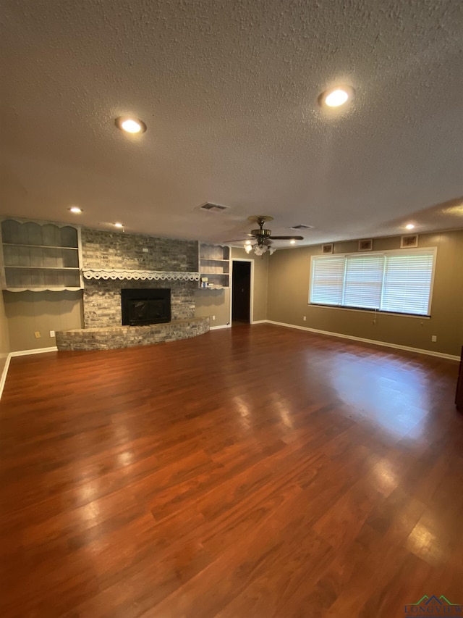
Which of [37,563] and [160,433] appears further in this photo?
[160,433]

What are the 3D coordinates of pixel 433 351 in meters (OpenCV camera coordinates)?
(4.22, 0.89, 5.24)

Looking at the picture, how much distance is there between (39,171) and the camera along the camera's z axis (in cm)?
238

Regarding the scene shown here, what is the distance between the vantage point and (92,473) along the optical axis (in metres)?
1.99

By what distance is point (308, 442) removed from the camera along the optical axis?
239 cm

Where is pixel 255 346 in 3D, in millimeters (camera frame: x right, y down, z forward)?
(535, 856, 5715)

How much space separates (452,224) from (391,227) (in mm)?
940

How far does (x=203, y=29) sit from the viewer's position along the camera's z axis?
3.30ft

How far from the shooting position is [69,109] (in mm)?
1486

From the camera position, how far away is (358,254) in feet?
20.6

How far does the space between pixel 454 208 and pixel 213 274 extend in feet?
17.6

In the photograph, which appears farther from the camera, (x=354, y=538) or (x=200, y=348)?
(x=200, y=348)

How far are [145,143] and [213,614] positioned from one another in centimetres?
278

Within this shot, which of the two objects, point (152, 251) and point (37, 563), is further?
point (152, 251)

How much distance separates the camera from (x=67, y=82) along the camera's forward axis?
4.22 feet

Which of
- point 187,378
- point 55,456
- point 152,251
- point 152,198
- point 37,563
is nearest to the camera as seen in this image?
point 37,563

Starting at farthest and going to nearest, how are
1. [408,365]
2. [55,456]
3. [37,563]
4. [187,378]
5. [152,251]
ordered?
[152,251] → [408,365] → [187,378] → [55,456] → [37,563]

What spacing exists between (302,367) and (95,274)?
4449mm

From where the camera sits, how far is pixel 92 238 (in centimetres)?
535

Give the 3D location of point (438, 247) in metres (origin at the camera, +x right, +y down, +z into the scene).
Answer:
(4.20, -1.25, 5.09)

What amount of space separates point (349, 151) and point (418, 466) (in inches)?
103

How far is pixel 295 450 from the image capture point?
7.49 feet

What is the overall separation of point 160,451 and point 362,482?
65.7 inches
